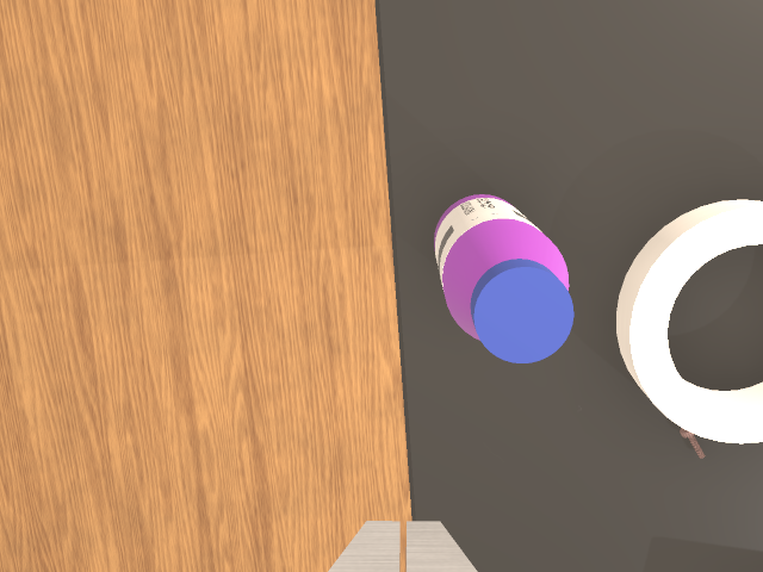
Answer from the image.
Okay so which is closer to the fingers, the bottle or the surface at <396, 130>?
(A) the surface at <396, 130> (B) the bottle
B
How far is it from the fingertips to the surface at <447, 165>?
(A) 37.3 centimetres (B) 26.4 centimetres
B
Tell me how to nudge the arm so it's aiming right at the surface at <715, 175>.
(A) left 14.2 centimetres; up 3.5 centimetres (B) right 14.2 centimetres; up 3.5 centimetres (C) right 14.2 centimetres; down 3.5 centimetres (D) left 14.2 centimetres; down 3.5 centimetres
B
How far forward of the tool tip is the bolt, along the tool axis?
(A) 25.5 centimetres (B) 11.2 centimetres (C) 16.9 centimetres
A
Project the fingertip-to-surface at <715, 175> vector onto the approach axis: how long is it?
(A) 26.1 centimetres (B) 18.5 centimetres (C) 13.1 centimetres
A
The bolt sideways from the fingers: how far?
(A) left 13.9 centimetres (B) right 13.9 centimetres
B
